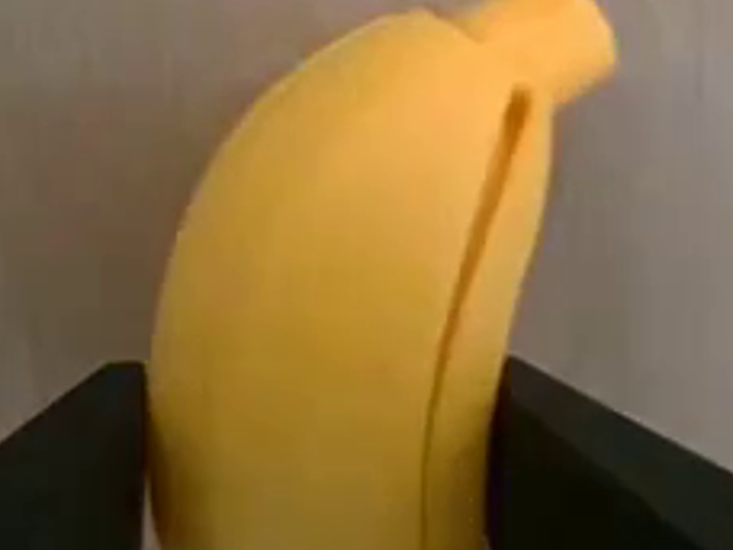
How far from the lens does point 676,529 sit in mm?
71

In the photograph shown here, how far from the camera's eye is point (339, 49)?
0.334ft

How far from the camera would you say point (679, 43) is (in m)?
0.13

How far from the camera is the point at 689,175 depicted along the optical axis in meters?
0.14

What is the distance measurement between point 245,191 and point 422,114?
0.02 meters

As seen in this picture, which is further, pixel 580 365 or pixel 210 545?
pixel 580 365

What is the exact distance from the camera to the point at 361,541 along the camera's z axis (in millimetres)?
97

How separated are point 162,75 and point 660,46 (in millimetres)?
61

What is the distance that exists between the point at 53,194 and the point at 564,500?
64mm

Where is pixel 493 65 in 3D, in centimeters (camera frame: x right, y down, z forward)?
(1.2, -2.0, 10.0)

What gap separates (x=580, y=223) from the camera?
13.3 cm

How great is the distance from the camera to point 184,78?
11.4cm

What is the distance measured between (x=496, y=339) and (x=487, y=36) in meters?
0.03

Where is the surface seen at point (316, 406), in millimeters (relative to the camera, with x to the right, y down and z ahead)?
(-5, 12, 93)

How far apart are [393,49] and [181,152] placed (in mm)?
30

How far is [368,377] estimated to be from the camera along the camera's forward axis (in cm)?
9.3

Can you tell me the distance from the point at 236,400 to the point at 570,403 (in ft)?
0.10

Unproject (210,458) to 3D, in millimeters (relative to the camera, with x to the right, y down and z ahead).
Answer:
(-15, 17, 94)

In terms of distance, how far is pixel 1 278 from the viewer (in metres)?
0.11
